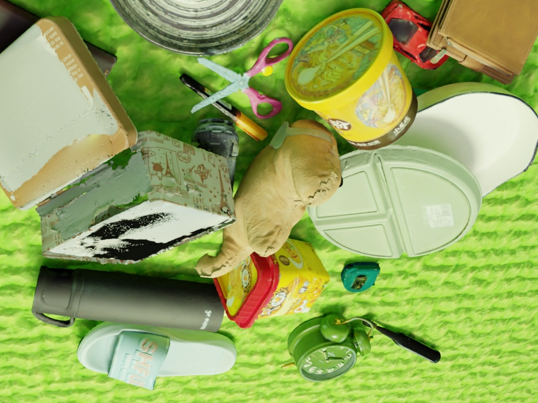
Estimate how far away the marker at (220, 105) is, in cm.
61.4
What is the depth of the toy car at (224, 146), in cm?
64.5
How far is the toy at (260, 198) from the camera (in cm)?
62.8
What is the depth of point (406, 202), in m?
0.695
